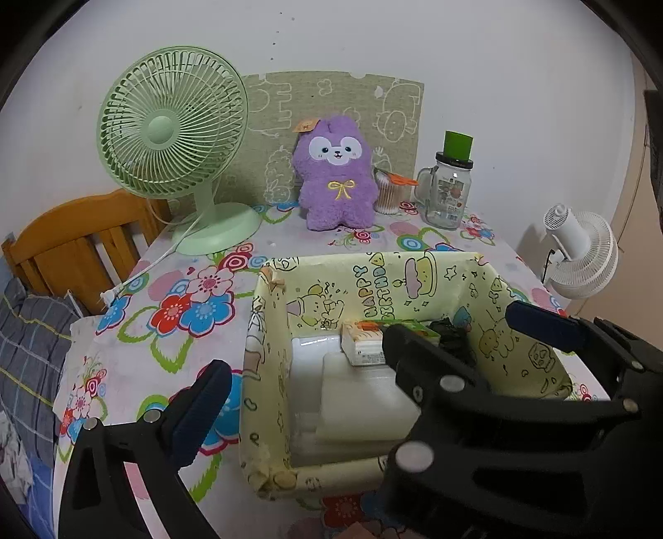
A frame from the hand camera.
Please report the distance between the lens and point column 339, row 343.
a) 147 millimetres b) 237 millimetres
b
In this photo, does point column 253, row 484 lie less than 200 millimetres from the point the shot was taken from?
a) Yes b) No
a
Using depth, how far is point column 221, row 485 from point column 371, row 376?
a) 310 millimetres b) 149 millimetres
b
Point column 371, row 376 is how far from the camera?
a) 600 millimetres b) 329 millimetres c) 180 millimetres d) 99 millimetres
c
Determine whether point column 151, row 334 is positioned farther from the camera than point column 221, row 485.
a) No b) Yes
b
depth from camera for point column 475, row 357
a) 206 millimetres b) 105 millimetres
a
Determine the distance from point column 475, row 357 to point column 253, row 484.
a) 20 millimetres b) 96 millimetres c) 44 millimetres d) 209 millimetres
d
